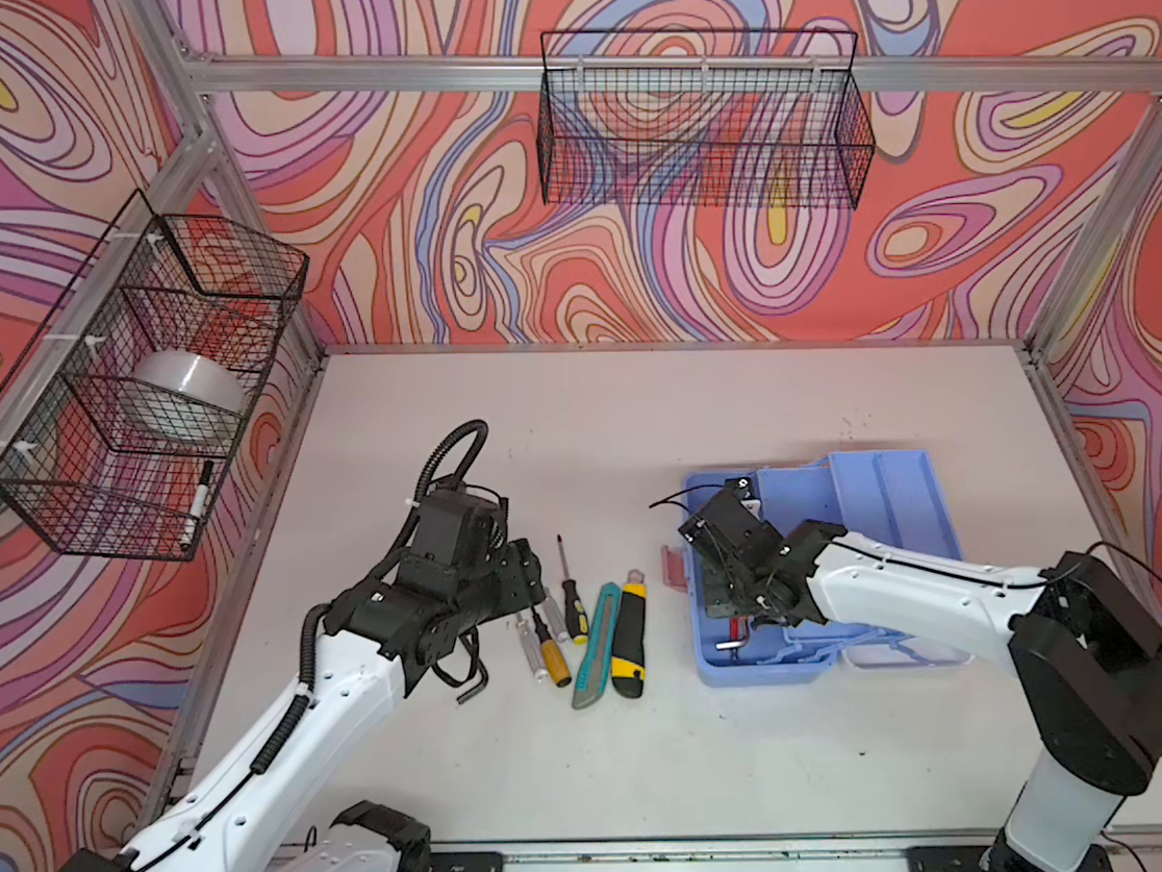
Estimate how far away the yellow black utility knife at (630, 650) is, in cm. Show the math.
Edges: (630, 601), (630, 699)
Real size ≈ 11.5 cm
Apparent size = 699 - 601 = 98 px
Focal length ≈ 760 px
Depth = focal length × real size / apparent size = 760 × 11.5 / 98 = 89.2 cm
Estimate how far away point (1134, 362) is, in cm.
104.8
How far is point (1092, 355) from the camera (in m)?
1.16
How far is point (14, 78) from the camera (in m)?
0.69
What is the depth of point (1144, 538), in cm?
103.1
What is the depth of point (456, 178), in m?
1.06
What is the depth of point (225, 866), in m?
0.41
